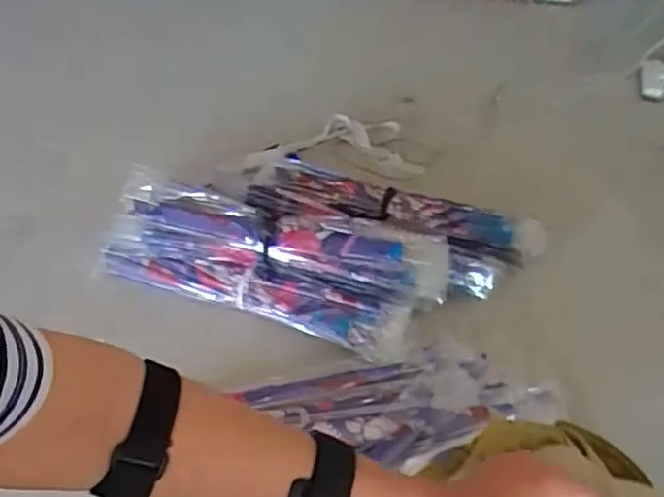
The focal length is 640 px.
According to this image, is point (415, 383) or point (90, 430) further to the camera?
point (415, 383)

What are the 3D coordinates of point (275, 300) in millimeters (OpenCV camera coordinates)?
(-111, 102, 1246)

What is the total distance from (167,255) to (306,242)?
0.961 ft

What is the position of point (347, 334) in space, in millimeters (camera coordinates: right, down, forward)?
(28, 160, 1185)

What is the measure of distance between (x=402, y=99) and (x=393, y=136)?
5.30 inches

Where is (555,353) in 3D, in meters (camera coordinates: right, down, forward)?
(0.426, 0.200, 1.212)

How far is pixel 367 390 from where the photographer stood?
1.102m

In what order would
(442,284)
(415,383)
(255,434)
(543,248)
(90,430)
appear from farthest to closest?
(543,248), (442,284), (415,383), (255,434), (90,430)

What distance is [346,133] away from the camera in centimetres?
174.9

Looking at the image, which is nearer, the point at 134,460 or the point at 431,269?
the point at 134,460

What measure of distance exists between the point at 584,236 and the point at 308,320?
0.636 m

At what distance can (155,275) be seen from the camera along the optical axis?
1313mm

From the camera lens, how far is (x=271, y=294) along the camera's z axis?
1247mm

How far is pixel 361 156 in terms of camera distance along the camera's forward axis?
172.9cm

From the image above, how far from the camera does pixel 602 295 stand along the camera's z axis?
1.262m

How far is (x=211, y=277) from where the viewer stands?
1287mm

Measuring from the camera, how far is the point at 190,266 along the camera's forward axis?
1300 mm

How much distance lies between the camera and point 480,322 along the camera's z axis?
125.4 centimetres

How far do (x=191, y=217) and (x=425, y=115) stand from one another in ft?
2.823

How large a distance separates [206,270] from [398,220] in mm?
454

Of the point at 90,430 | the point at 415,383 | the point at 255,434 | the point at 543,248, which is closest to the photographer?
the point at 90,430

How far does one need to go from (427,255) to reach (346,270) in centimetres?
15.8

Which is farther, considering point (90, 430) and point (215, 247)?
point (215, 247)
